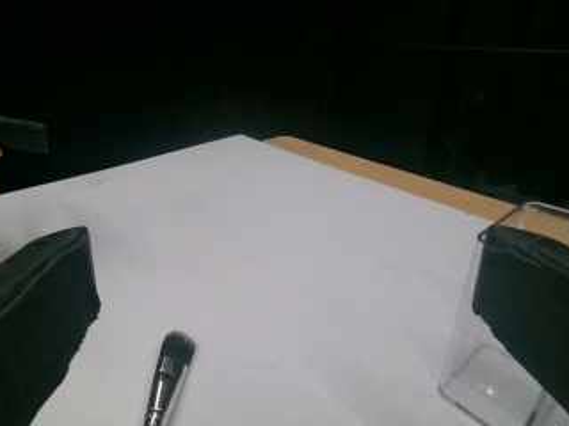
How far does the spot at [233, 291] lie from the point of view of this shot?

around 30.4 centimeters

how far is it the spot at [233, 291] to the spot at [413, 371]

around 13.7 centimeters

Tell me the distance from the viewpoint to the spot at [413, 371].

around 24.2 centimeters

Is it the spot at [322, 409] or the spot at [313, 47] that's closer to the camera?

the spot at [322, 409]

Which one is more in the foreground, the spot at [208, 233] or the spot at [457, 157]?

the spot at [208, 233]

